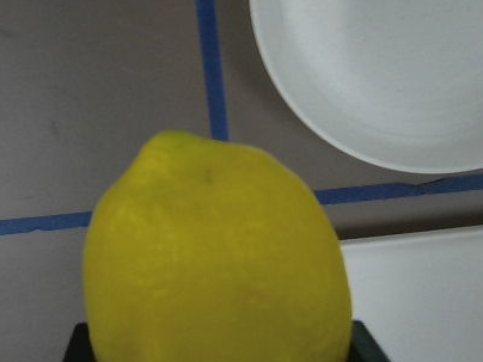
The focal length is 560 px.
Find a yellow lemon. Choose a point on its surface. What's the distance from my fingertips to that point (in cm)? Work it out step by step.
Where the fingertips would meet: at (217, 348), depth ≈ 16.0 cm
Yellow lemon: at (218, 292), depth ≈ 12.0 cm
Forward = object depth − fingertip depth = 12.0 − 16.0 = -4.0 cm
Right of the fingertips ≈ -0.3 cm
Down from the fingertips ≈ -2.6 cm
Total distance = √(forward² + right² + down²) = √((-4.0)² + (-0.3)² + (-2.6)²) = 4.8 cm
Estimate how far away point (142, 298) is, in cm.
12.2
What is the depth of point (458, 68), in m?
0.298
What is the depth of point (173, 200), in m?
0.125
